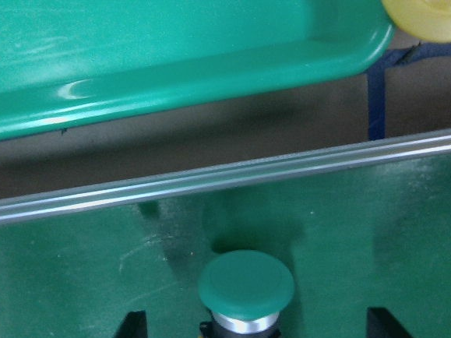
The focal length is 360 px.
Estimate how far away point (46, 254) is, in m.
0.157
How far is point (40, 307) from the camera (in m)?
0.166
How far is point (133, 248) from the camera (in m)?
0.158
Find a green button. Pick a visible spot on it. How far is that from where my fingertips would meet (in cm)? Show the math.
Where the fingertips would meet: pixel (254, 319), depth ≈ 16.0 cm
Green button: pixel (245, 284), depth ≈ 15.1 cm
Ahead = object depth − fingertip depth = 15.1 − 16.0 = -0.9 cm
Right of the fingertips ≈ -0.4 cm
Down from the fingertips ≈ -1.8 cm
Distance = √(ahead² + right² + down²) = √((-0.9)² + (-0.4)² + (-1.8)²) = 2.1 cm
